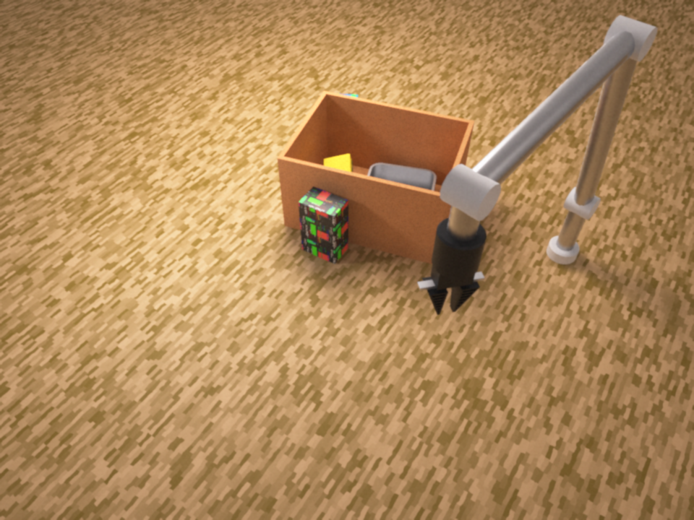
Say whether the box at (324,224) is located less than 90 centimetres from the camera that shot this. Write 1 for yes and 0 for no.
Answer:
0
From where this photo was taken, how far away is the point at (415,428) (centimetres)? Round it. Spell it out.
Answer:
one hundred thirteen centimetres
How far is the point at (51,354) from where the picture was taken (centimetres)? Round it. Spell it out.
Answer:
one hundred twenty-four centimetres
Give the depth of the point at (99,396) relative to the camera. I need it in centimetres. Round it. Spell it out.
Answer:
one hundred eighteen centimetres
